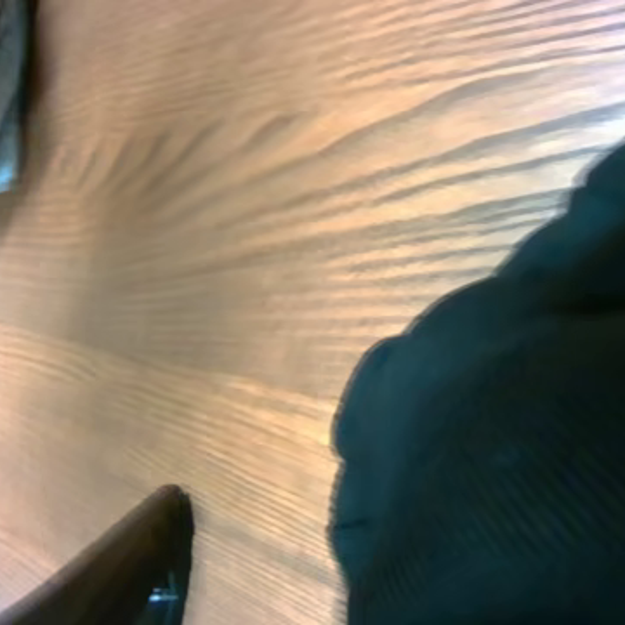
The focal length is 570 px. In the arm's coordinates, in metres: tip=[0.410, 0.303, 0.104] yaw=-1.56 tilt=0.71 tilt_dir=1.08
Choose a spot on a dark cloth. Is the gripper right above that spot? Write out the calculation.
Dark cloth: pixel (601, 431)
Where the gripper would land: (521, 389)
Offset right in the picture ≈ 0.041 m
Offset up in the picture ≈ 0.022 m (measured in the arm's xy plane; from this camera angle, the point appears below the landing spot)
Picture right, in the arm's axes = (cos(yaw), sin(yaw)) = (cos(-1.56), sin(-1.56)) = (0.011, -1.000)
Picture up, in the arm's axes = (-sin(yaw), cos(yaw)) = (1.000, 0.011)
Move = offset right × picture right + offset up × picture up = 0.041 × (0.011, -1.000) + 0.022 × (1.000, 0.011) = (0.022, -0.041) m
New position = tip + move = (0.410, 0.303) + (0.022, -0.041) = (0.432, 0.262) m
Distance to move = √(0.022² + (-0.041)²) = 0.047 m
Lined up (within 0.02 m)? 0.047 ≥ 0.02, so no
